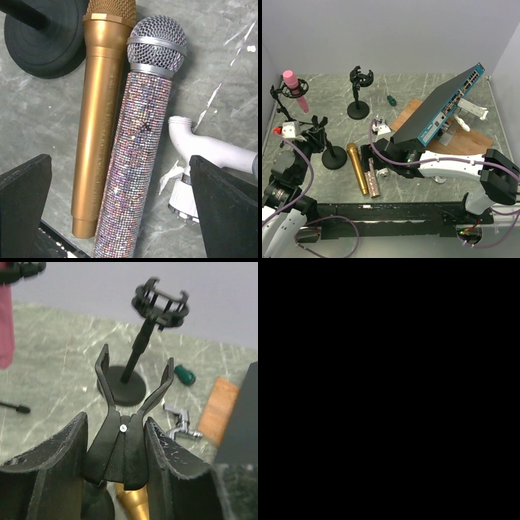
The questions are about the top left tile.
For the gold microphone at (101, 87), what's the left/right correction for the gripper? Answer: Approximately 2 cm left.
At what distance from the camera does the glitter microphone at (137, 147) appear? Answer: The depth is 21 cm.
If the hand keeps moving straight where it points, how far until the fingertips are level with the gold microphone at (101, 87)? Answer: Around 9 cm forward.
